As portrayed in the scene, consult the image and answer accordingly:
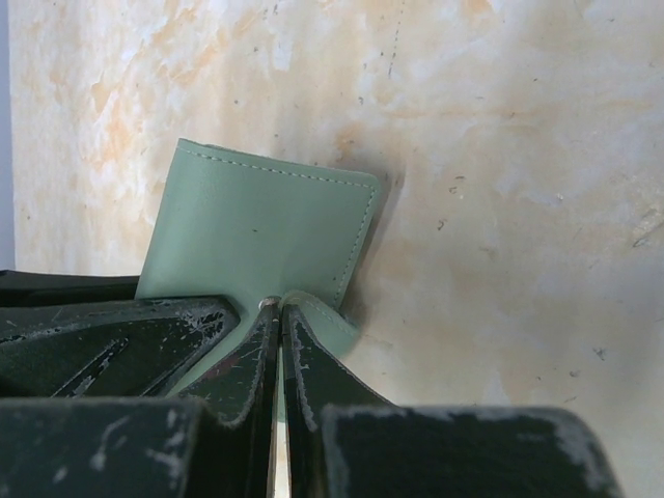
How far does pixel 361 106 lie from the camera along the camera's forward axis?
16.5 cm

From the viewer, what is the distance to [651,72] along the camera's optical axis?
108 millimetres

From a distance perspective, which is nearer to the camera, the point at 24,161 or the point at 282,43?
the point at 282,43

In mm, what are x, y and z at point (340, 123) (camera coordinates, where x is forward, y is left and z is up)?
(173, -3, 48)

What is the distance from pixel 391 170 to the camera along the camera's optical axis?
15.8 cm

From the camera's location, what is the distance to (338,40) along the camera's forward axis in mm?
171

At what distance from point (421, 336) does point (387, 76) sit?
3.54 inches

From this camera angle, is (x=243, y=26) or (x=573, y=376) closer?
(x=573, y=376)

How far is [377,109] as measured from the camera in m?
0.161

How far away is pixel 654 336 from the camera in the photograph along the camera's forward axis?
0.365ft

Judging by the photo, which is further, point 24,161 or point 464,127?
point 24,161

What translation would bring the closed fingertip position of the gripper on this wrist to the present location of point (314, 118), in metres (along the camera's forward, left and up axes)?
(0.033, -0.009, 0.074)

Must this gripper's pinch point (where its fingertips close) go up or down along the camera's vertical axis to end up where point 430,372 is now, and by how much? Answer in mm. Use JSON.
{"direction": "down", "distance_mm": 20}

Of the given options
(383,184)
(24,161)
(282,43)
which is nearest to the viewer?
(383,184)

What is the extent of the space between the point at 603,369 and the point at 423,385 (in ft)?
0.178

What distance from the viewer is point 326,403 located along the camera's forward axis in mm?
74

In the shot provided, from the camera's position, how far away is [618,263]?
0.377 ft

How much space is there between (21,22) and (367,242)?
1.843 feet

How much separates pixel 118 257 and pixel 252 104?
7.40 inches

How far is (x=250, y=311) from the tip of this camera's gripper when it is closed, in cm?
1.4

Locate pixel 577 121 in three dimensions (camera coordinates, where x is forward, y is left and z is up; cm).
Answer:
(11.9, -6.2, 3.2)

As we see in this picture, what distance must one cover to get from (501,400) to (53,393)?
0.138m

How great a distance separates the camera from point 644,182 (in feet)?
0.363

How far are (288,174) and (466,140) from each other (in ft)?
0.180

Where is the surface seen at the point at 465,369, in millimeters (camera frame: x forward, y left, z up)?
(144, -41, -38)

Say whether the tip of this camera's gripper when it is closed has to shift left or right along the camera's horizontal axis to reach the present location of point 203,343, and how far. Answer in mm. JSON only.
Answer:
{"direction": "left", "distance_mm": 27}

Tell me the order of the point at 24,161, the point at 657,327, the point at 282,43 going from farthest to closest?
1. the point at 24,161
2. the point at 282,43
3. the point at 657,327
